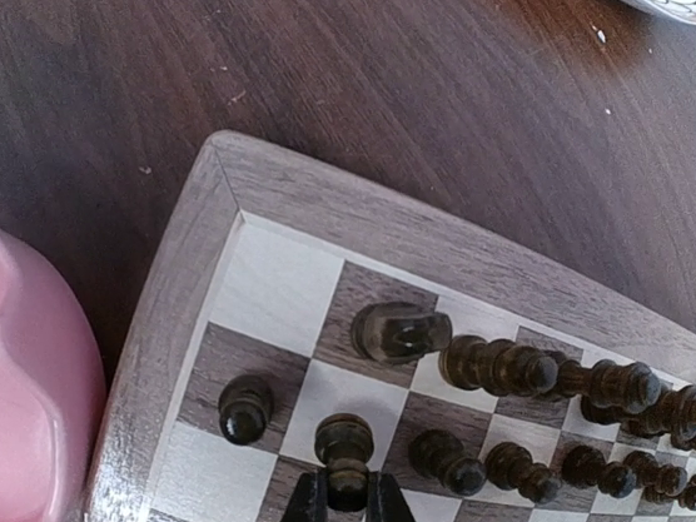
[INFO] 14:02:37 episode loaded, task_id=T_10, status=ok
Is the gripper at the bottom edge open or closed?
The gripper looks closed around the top of a dark piece.
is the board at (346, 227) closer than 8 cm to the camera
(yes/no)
no
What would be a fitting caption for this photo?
A gripper reaches over dark chess pieces in the corner of a wooden chessboard, with a pink object beside it.
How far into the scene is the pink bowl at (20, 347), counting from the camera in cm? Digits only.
7.6
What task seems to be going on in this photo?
A dark chess piece is being picked up from or placed on a chessboard.
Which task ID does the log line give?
T_10
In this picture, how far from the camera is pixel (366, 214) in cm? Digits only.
12.6
